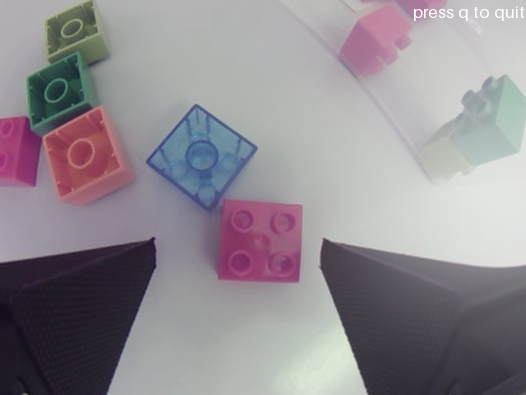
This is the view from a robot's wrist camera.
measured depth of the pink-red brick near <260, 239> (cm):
11
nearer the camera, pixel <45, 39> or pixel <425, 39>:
pixel <45, 39>
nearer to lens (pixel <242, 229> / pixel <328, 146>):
pixel <242, 229>
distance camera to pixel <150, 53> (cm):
14
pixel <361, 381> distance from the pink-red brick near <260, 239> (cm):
10
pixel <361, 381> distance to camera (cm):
13
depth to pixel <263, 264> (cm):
11
